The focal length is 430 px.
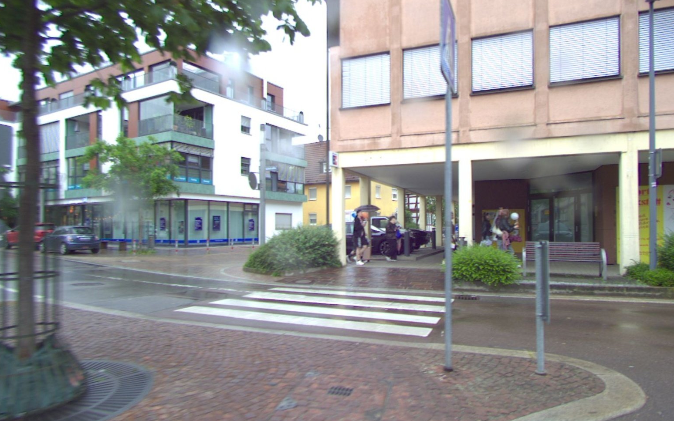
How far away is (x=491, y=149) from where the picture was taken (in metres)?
12.0

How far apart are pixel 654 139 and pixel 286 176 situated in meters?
28.3

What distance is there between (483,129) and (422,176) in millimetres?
4930

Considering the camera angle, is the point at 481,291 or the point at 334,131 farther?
the point at 334,131

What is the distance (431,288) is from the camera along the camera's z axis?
10.0 m

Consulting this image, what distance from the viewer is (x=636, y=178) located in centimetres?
1069

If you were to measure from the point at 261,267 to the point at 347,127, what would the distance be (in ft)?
16.2

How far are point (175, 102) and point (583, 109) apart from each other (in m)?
10.5

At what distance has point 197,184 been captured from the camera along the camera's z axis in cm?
2754

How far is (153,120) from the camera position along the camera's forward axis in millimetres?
27040

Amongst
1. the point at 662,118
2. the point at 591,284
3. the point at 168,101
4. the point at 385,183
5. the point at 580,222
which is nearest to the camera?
the point at 168,101

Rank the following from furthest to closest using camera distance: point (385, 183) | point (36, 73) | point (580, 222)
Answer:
point (385, 183) → point (580, 222) → point (36, 73)

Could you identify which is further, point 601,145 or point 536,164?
point 536,164

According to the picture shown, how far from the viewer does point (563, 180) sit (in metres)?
18.7

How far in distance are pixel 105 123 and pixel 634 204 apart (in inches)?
1191

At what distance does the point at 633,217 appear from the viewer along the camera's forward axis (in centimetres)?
1071

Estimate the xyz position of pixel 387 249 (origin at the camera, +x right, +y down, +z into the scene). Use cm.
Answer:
(175, 133, 1511)

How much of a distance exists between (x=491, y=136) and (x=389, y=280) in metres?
4.82

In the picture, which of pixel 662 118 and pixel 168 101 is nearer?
pixel 168 101

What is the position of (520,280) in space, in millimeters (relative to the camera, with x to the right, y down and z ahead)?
(4196, 1534, 9879)

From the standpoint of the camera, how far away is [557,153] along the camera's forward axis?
37.4 ft

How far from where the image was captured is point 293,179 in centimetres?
3640

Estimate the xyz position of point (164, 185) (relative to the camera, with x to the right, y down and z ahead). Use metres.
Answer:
(-9.37, -1.28, 23.43)
